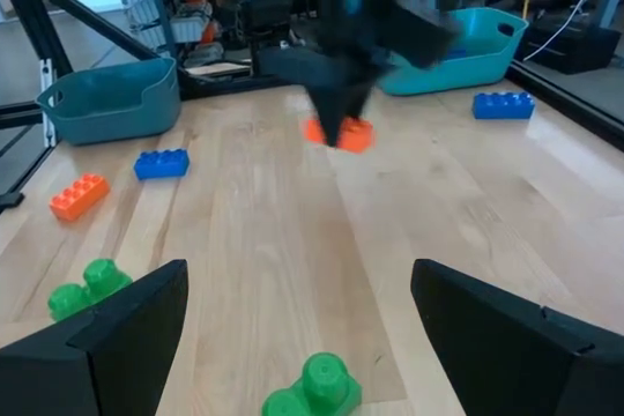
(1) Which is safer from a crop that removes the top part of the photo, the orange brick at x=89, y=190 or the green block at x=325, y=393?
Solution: the green block
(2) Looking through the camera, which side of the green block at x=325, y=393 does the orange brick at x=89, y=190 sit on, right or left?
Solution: left
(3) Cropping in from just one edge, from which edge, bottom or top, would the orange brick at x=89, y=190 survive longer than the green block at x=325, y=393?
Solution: bottom
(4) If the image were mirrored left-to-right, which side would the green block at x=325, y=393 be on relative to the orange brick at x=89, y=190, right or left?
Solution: left
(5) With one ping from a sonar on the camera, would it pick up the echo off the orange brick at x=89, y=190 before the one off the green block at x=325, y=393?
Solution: no
